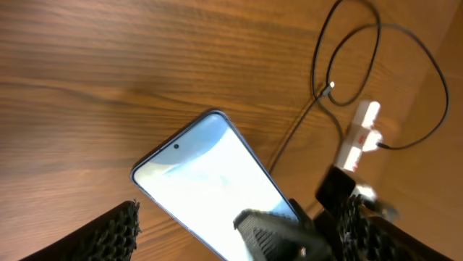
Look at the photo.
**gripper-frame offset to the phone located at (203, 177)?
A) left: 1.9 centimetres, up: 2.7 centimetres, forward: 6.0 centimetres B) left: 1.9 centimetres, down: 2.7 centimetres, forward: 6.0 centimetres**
B)

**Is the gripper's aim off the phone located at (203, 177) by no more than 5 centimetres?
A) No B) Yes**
B)

